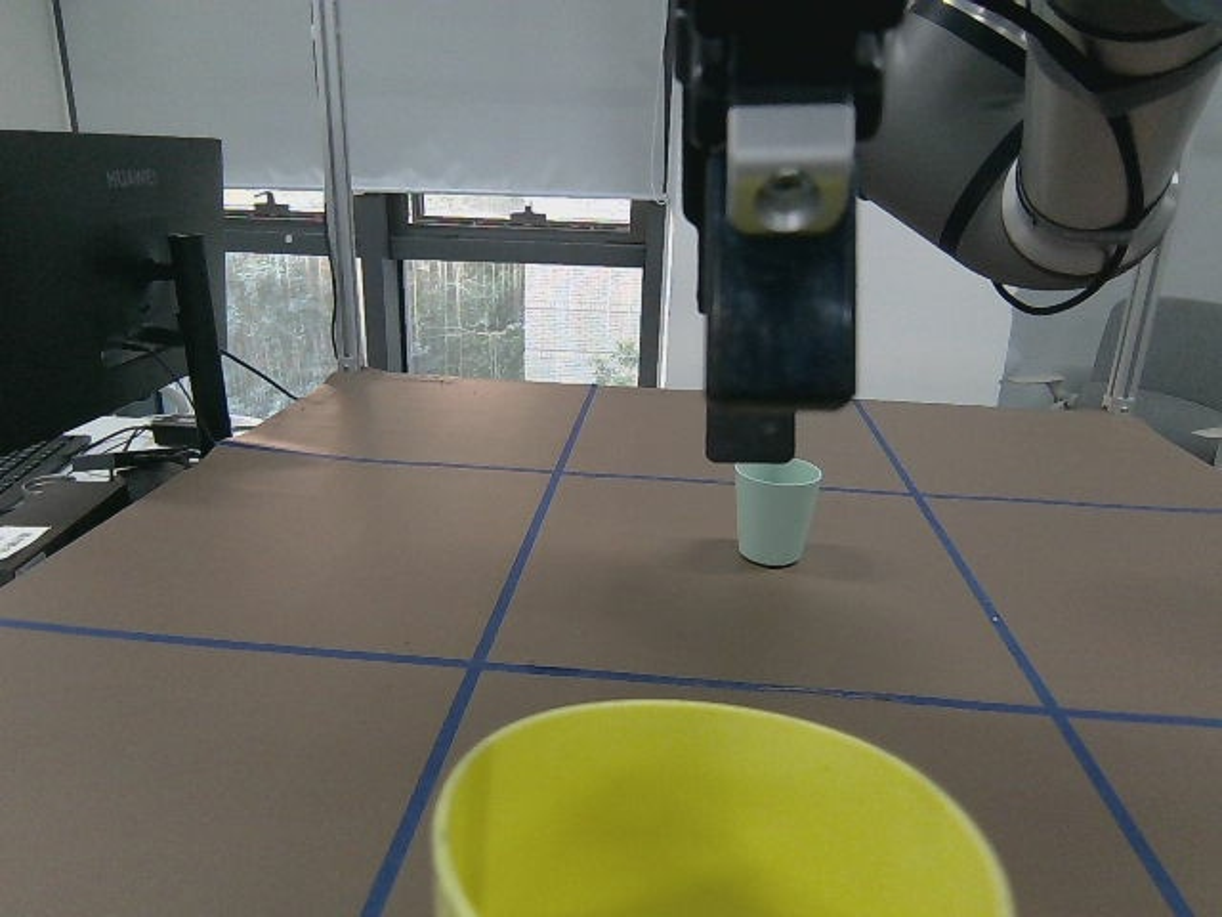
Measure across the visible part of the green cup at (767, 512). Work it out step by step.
True span ≈ 6.5 cm
Endpoints: (737, 512), (812, 512)
Apparent span = 812 - 737 = 75 px
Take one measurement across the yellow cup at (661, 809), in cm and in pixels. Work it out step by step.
True span ≈ 7.2 cm
Endpoints: (436, 809), (959, 809)
Apparent span = 959 - 436 = 523 px
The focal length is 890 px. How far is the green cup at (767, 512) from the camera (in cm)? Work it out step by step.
Distance = focal length × true span / apparent span = 890 × 6.5 / 75 = 77.1 cm
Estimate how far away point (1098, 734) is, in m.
0.582
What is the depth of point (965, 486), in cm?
100.9
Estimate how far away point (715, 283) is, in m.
0.143
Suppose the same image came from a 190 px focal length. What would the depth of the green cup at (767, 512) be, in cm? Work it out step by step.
Distance = focal length × true span / apparent span = 190 × 6.5 / 75 = 16.5 cm
